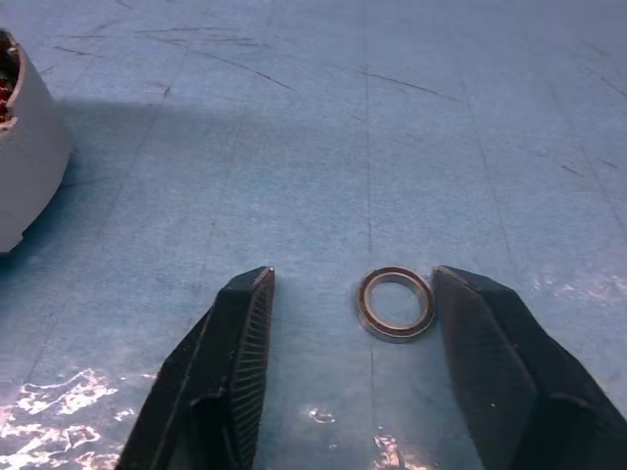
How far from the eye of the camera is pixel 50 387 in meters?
0.090

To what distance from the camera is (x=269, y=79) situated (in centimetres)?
16.6

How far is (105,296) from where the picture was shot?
0.340 ft

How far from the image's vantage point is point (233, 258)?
113 millimetres

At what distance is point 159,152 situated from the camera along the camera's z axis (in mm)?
137

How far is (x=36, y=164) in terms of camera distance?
10.2 cm

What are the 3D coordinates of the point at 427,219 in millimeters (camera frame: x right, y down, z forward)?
(38, -5, 124)

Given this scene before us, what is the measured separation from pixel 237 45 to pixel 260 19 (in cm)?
2.7

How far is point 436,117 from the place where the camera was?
15.6cm

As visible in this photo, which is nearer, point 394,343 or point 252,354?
point 252,354

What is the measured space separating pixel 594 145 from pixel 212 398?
6.67 inches

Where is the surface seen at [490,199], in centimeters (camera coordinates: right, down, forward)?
(6.2, -1.3, 13.1)

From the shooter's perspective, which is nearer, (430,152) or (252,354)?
(252,354)

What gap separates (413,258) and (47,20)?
0.206 meters

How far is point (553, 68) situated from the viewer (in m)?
0.185

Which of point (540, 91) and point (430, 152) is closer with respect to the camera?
point (430, 152)

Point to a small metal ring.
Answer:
[396,305]

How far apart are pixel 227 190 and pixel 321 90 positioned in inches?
2.63
